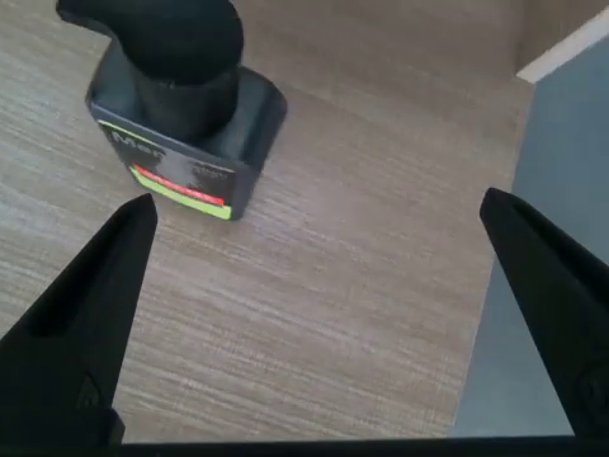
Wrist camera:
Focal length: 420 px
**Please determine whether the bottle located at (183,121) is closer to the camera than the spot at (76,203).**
yep

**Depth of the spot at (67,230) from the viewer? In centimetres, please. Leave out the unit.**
20.4

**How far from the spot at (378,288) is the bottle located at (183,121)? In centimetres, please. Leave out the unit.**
15.2

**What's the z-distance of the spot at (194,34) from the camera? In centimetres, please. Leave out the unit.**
11.5

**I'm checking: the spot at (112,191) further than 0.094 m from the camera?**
yep

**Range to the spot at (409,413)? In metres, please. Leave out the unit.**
0.235

